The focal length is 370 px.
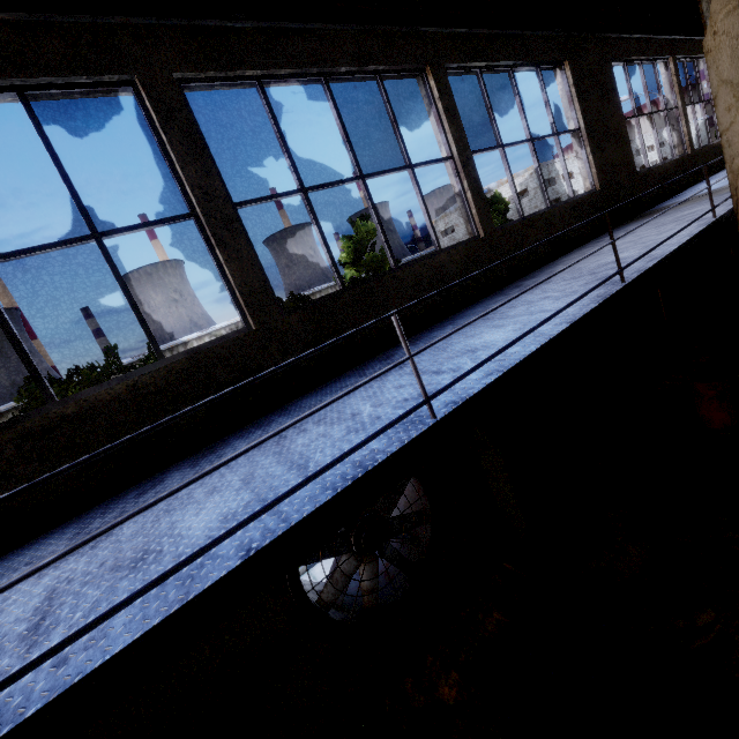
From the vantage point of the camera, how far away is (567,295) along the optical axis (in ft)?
12.6

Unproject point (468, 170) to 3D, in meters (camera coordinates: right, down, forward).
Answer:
(1.58, -3.19, 5.91)

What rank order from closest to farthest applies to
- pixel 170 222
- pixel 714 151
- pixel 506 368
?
1. pixel 506 368
2. pixel 170 222
3. pixel 714 151

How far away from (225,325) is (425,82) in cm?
4365

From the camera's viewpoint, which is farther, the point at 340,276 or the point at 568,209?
the point at 568,209

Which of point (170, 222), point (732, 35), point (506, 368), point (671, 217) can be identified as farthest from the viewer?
point (671, 217)

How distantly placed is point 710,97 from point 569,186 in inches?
389

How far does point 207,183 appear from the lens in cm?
387

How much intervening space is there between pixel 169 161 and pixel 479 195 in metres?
4.52

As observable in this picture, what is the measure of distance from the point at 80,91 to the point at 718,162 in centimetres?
1696

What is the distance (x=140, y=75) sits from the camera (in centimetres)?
359

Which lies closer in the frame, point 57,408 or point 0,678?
point 0,678

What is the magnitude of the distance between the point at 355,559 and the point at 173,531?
303 cm

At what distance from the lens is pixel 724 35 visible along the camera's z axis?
13.5 feet

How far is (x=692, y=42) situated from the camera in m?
11.1

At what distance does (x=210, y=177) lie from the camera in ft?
12.8

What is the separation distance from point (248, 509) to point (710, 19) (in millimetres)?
6836

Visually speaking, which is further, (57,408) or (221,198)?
(221,198)

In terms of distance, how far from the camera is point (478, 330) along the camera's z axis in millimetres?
3908

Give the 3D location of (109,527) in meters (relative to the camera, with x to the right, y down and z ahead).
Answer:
(-0.94, 0.57, 1.33)

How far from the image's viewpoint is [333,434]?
8.54 ft

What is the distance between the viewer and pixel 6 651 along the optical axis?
1.60 metres

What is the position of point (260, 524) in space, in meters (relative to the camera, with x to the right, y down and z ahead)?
(-0.53, 0.75, 1.78)
